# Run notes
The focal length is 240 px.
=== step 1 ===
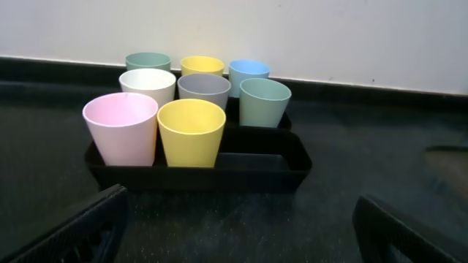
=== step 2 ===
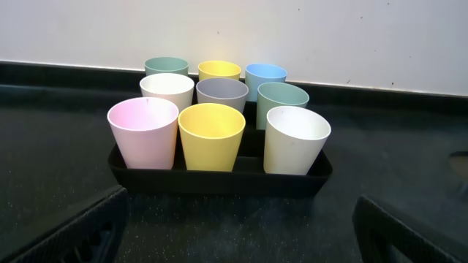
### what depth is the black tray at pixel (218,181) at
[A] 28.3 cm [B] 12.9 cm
A

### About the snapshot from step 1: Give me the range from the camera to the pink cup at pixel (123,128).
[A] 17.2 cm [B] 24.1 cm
B

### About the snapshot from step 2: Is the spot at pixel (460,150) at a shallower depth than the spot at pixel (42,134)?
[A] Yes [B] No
B

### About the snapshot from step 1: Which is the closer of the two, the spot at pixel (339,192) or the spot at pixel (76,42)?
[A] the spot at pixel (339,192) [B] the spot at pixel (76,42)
A

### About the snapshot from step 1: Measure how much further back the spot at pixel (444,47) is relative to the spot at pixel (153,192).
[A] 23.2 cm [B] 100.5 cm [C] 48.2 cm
A

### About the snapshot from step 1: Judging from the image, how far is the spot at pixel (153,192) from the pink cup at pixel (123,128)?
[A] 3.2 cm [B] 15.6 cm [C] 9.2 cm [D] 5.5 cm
C

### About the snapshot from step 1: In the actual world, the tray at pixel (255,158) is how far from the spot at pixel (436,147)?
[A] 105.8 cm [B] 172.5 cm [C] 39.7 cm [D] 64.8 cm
C

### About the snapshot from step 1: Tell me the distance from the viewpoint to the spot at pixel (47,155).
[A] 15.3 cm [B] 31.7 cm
B

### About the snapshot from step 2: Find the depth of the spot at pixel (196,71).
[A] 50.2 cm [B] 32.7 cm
A

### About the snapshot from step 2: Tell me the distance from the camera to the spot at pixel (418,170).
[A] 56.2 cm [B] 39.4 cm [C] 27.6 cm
B

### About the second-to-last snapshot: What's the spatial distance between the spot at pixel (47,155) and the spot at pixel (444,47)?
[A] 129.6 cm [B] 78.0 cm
B

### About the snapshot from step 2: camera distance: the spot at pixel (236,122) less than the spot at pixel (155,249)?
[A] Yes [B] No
B

